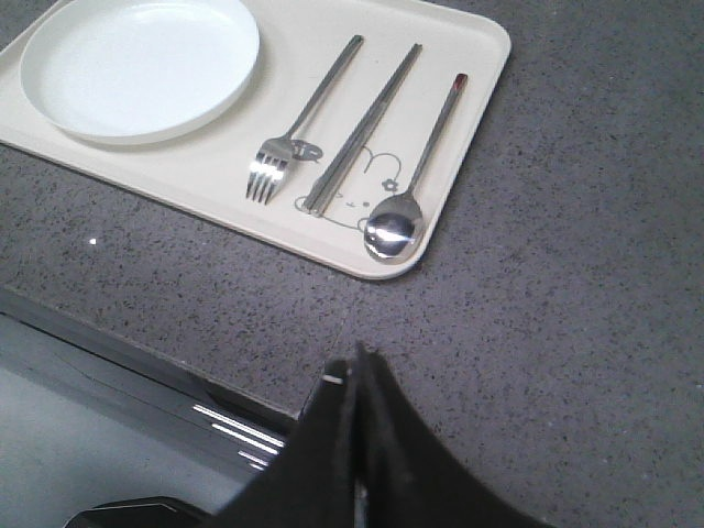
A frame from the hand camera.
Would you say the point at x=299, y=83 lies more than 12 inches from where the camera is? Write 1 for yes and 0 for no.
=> 1
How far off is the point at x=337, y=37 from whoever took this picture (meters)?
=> Depth: 0.465 meters.
